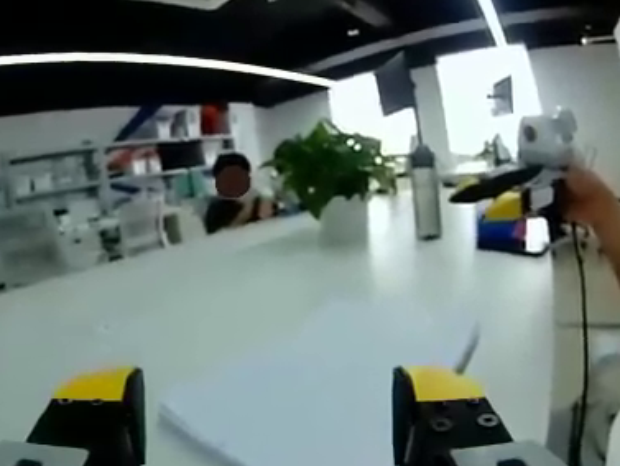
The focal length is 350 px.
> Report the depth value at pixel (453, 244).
Its depth is about 31.4 in.
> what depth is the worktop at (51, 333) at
It's about 19.2 in away.
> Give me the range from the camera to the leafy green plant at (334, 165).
I'd say 35.1 in.
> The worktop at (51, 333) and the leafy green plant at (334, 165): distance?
~29.8 in
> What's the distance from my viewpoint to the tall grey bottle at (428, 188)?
Its depth is about 33.5 in.
